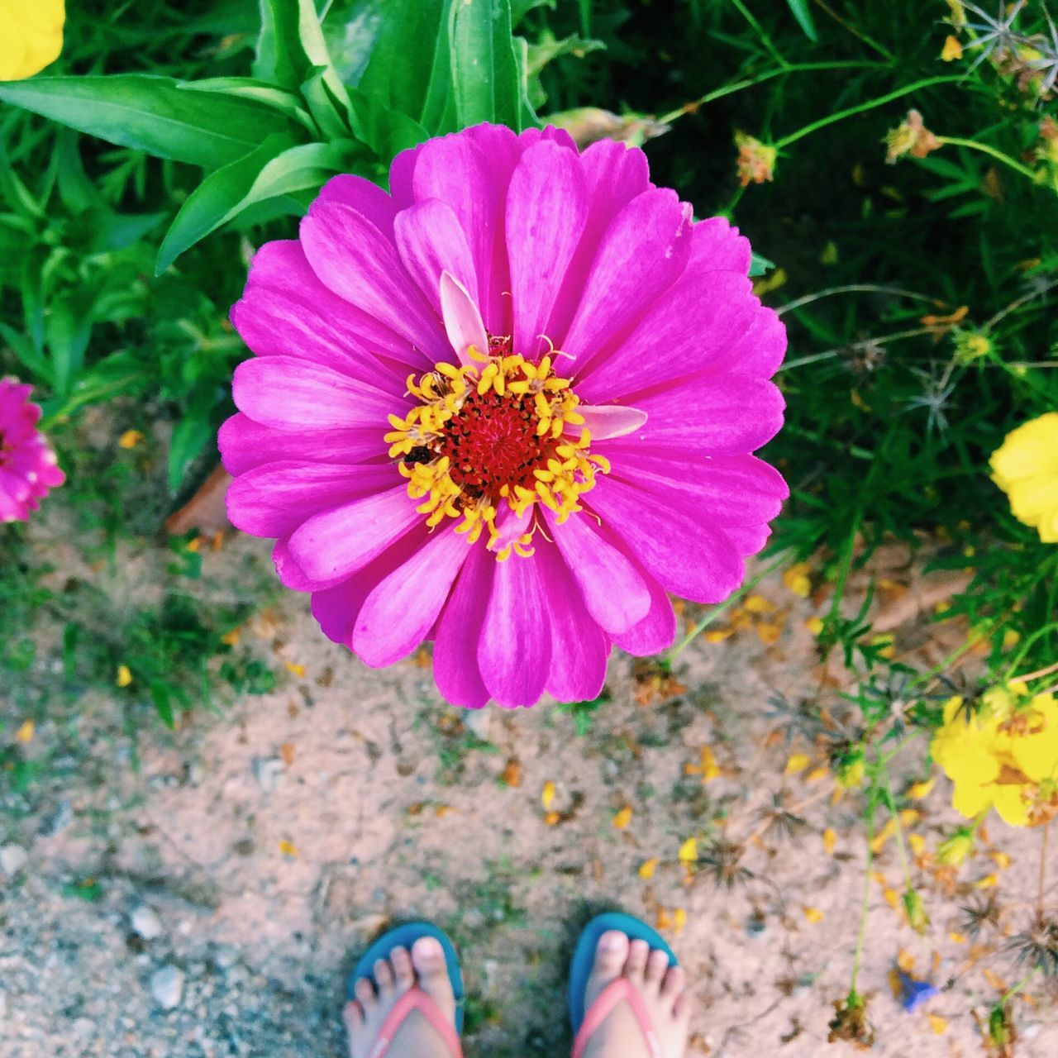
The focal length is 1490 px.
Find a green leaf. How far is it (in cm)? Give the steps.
Location: (252, 188)
Opposite edges: (159, 250), (347, 140)
Size in the image = sqrt((347 - 159)^2 + (250 - 140)^2) = 218 px
Actual size: about 3.8 cm
Distance = focal length * actual size / size in the image = 1490 * 3.8 / 218 = 26.0 cm
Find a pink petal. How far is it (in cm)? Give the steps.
Location: (542, 236)
Opposite edges: (527, 357), (552, 143)
Size in the image = sqrt((552 - 527)^2 + (357 - 143)^2) = 215 px
Actual size: about 3.5 cm
Distance = focal length * actual size / size in the image = 1490 * 3.5 / 215 = 24.3 cm
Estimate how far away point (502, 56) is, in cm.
25.0
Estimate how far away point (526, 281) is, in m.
0.247
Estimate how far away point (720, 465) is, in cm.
25.1
